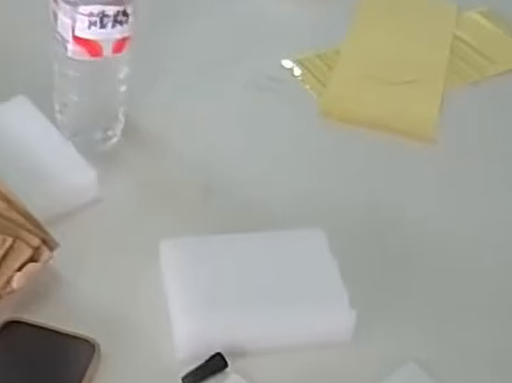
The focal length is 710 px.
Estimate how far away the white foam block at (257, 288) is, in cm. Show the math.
Edge pixels: (166, 304), (343, 280)
True span ≈ 13.6 cm
Apparent span = √((343 - 166)² + (304 - 280)²) = 179 px
Depth = focal length × true span / apparent span = 710 × 13.6 / 179 = 53.9 cm
